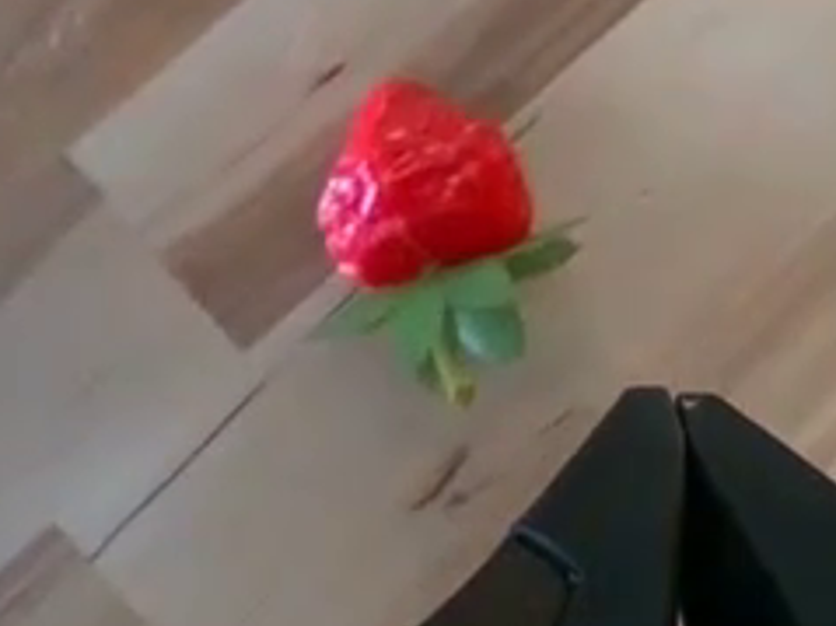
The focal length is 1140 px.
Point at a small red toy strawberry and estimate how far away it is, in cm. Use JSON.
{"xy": [435, 246], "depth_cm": 16.2}
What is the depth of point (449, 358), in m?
0.161
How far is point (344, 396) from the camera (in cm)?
18.4
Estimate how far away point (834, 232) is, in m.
0.193
